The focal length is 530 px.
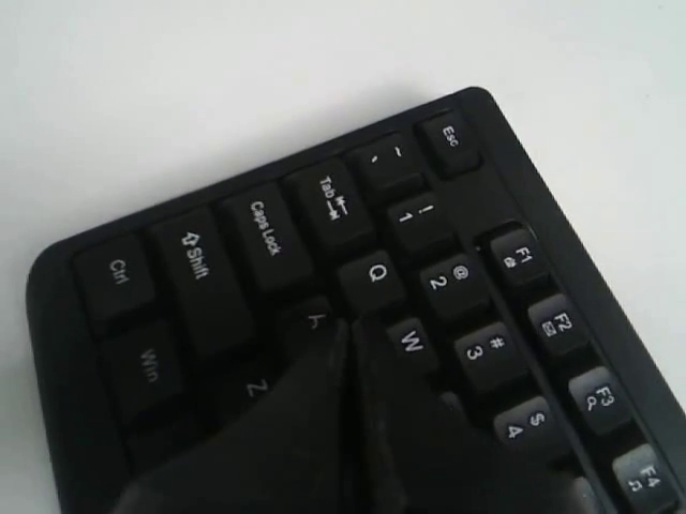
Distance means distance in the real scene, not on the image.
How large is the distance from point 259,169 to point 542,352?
8.6 centimetres

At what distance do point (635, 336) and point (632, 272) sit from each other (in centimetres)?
2.8

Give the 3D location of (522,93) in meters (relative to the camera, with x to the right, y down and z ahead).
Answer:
(0.058, -0.046, 0.170)

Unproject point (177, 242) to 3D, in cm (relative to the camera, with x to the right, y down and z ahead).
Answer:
(-4.2, 0.2, 13.4)

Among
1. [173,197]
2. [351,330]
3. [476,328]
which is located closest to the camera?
[351,330]

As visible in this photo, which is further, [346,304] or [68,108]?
[68,108]

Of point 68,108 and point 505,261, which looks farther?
point 68,108

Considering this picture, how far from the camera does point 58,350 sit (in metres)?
0.128

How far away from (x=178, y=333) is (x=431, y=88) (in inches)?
4.19

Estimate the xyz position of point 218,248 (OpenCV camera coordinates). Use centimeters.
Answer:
(-3.1, 0.3, 13.3)

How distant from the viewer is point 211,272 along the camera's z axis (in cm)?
13.1

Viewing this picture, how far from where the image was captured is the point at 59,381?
0.126m

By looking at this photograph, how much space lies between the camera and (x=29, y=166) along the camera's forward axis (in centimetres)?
15.4

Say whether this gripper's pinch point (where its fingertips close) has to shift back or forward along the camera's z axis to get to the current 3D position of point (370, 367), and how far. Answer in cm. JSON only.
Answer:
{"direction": "back", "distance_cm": 3.0}

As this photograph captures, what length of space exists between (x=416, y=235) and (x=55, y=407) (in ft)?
0.314

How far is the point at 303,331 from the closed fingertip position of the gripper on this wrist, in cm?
1.7

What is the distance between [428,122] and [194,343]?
0.278ft

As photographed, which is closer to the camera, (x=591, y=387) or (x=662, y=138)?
(x=591, y=387)

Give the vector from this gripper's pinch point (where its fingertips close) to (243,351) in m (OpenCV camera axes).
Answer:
(-0.025, -0.006, 0.006)

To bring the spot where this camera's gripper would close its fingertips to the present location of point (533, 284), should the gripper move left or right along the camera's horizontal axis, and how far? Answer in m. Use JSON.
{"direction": "right", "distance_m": 0.046}

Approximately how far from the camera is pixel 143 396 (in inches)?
4.80

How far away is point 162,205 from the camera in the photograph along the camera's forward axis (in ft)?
0.459

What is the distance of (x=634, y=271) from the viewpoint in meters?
0.152

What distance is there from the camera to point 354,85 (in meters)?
0.168

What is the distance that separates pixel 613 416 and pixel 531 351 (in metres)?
0.022

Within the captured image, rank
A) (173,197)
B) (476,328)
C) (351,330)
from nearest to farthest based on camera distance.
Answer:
1. (351,330)
2. (476,328)
3. (173,197)

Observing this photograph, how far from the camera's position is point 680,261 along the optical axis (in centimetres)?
15.3
